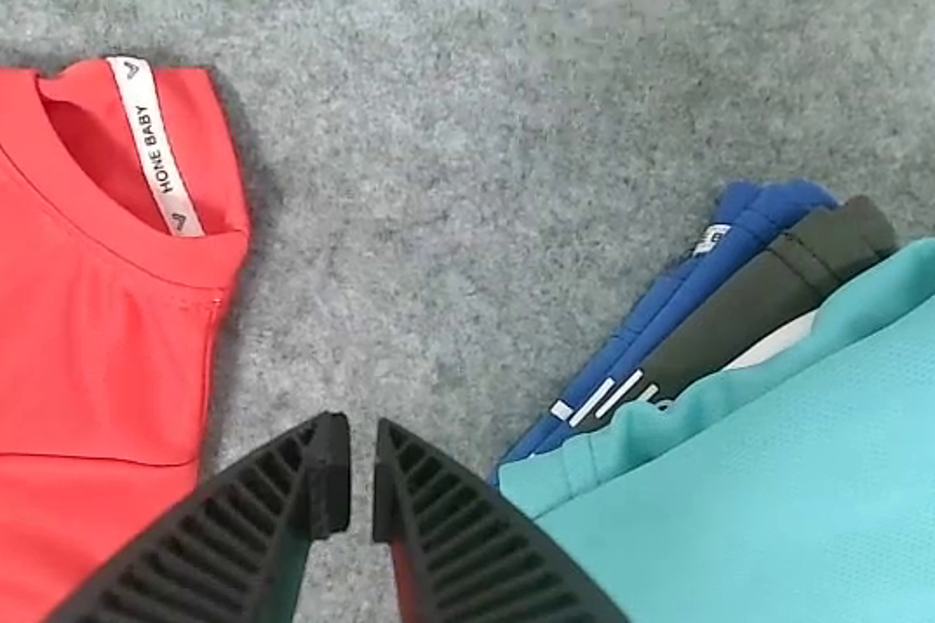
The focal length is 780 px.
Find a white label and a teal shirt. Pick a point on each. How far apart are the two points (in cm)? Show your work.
White label: pixel (134, 79), depth ≈ 22.8 cm
Teal shirt: pixel (761, 519), depth ≈ 18.7 cm
Difference across the image ≈ 20.0 cm
Depth difference = 22.8 - 18.7 = 4.1 cm
Total distance = sqrt(difference across the image^2 + depth difference^2) = sqrt(20.0^2 + 4.1^2) = 20.4 cm
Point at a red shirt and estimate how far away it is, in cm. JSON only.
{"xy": [26, 314], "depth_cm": 23.5}
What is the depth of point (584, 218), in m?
0.25
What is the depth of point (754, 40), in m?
0.25
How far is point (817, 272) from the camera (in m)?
0.21
